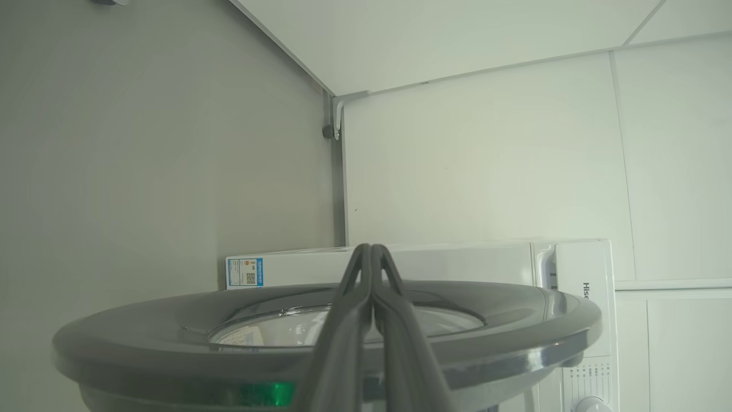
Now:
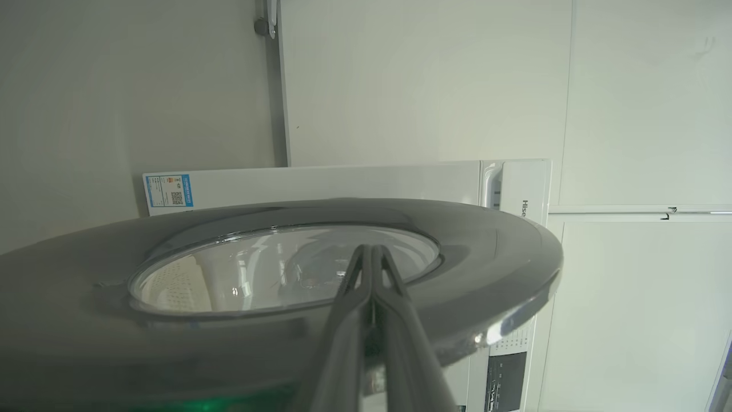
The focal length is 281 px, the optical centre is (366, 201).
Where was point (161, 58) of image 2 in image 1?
[250, 164]
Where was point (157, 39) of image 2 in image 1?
[248, 150]
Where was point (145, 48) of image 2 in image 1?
[239, 158]
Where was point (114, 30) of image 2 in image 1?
[218, 148]
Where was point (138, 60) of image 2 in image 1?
[233, 168]
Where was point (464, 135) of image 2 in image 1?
[521, 216]
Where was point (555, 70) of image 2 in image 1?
[610, 147]
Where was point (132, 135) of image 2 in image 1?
[222, 228]
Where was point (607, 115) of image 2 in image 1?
[681, 188]
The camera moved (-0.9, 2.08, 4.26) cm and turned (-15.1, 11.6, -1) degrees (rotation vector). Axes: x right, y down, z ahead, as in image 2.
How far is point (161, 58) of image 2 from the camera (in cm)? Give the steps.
Same point in image 1: (250, 164)
Lens distortion: too large to triangulate
Depth: about 59.6 cm
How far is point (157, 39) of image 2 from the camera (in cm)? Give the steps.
Same point in image 1: (248, 150)
Lens distortion: too large to triangulate
Depth: about 58.9 cm
